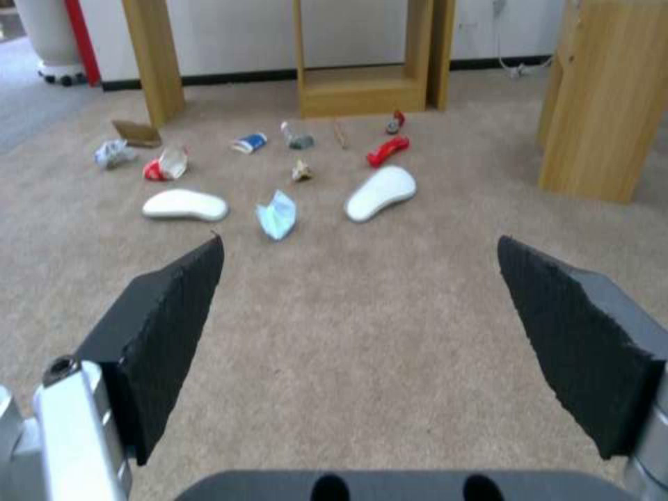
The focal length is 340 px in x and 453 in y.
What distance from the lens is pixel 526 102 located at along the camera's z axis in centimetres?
161.0

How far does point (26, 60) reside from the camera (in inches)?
113.34

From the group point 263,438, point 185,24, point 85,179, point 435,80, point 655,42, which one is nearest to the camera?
point 263,438

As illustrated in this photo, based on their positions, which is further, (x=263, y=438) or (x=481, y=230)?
(x=481, y=230)

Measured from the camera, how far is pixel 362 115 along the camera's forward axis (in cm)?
154.9

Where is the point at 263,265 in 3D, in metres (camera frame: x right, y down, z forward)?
(-0.173, 0.029, 0.821)

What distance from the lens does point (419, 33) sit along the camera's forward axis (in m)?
1.496

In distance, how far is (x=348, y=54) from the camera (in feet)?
6.680

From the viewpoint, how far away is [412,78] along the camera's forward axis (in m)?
1.611

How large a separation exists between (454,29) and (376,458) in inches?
81.69

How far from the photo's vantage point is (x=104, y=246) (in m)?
0.901

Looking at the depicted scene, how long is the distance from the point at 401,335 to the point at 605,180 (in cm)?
75.0

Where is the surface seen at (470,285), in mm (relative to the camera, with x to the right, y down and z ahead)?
(306, 61, 743)

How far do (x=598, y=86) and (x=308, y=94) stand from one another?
1.054 m

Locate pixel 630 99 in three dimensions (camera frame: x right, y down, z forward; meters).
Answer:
(0.763, -0.289, 0.846)

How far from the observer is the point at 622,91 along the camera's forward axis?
33.26 inches

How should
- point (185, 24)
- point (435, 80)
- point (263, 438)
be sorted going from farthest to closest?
1. point (185, 24)
2. point (435, 80)
3. point (263, 438)

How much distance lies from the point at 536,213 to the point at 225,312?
2.784 feet

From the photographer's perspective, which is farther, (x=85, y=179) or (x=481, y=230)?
(x=85, y=179)

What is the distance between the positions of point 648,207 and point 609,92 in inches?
11.11

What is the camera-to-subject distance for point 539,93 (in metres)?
1.708

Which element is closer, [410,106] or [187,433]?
[187,433]

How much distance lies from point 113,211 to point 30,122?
45.22 inches
